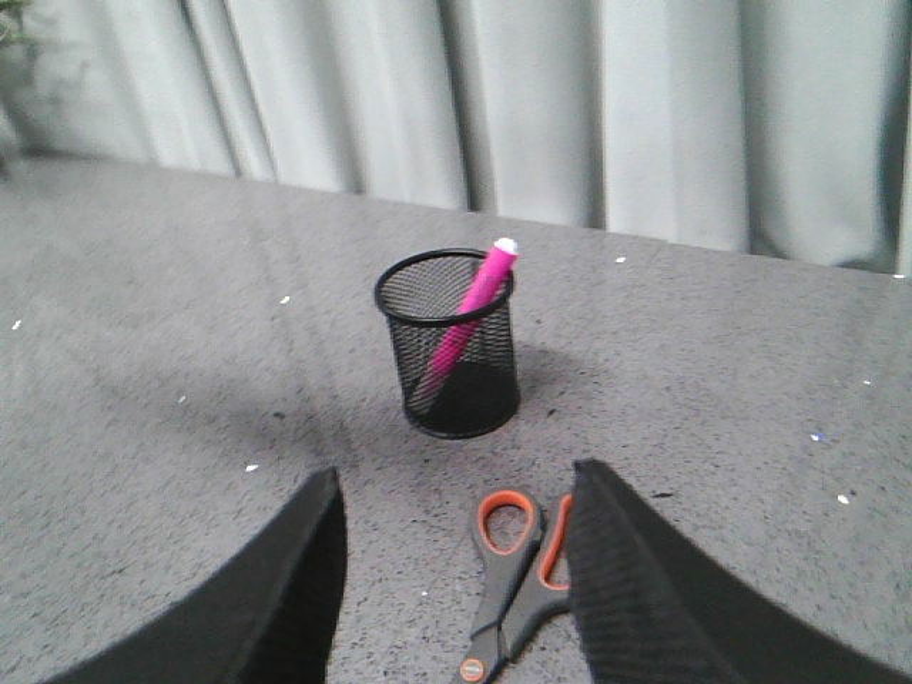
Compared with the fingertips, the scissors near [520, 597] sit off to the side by 3.1 cm right.
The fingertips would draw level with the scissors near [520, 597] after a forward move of 17.8 cm.
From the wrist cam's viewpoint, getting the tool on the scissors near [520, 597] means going down.
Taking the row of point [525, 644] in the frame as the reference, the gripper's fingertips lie above it.
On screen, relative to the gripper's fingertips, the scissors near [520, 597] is lower.
